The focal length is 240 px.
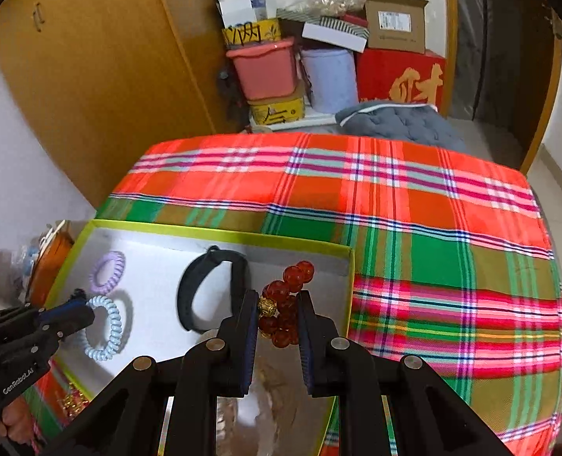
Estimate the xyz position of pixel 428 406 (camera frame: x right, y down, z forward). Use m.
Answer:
(0.042, 0.050, 0.044)

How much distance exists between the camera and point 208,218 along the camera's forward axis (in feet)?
0.733

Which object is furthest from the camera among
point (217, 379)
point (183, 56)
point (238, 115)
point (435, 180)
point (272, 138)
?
point (238, 115)

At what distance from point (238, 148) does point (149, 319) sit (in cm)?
21.6

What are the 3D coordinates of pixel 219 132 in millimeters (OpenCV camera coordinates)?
(-184, -291, 674)

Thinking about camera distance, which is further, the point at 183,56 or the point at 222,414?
the point at 183,56

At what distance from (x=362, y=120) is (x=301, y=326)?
735mm

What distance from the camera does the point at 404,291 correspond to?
0.148 metres

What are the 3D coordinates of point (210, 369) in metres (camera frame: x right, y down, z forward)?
(-0.022, 0.045, 0.064)

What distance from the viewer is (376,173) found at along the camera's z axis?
0.219 meters

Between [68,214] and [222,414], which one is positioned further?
[68,214]

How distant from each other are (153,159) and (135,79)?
1.259ft

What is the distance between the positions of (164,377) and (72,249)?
23.7 cm

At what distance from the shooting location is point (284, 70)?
690 millimetres

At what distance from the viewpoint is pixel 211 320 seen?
0.158 meters

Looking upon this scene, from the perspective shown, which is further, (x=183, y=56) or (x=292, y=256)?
(x=183, y=56)

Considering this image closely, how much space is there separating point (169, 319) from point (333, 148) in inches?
9.11

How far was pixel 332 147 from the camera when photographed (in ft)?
0.829

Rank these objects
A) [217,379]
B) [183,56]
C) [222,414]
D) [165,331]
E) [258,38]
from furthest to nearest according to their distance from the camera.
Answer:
[258,38], [183,56], [165,331], [222,414], [217,379]

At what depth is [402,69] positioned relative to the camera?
70.1cm

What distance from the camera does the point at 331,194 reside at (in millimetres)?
212

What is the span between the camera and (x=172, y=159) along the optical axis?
0.305 meters

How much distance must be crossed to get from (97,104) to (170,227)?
0.690 metres
